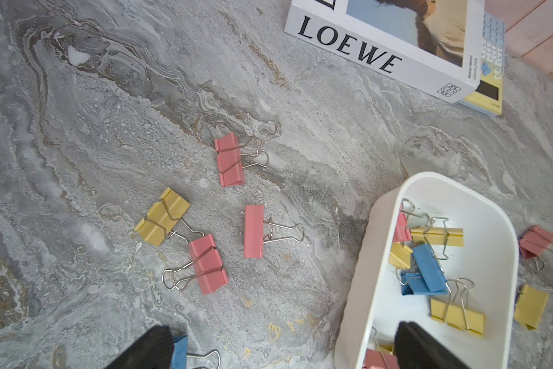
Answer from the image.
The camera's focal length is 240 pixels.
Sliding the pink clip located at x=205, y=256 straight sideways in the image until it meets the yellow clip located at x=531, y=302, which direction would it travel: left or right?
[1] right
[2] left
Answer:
[1] right
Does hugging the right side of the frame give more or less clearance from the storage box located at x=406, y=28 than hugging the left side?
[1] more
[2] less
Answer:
[2] less
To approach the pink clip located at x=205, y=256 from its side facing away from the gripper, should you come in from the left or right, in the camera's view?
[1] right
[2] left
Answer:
[2] left
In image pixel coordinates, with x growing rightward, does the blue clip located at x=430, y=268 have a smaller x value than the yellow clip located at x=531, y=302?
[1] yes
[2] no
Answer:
[1] yes
